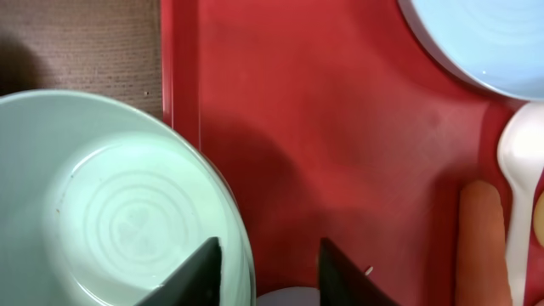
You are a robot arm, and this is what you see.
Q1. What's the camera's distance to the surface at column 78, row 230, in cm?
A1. 12.6 cm

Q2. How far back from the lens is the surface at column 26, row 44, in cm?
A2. 13.2 cm

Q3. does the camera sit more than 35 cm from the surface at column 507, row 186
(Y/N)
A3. N

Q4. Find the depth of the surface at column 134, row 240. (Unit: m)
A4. 0.131 m

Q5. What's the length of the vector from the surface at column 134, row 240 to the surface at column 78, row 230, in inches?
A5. 1.0 in

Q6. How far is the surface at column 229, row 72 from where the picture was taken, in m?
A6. 0.145 m

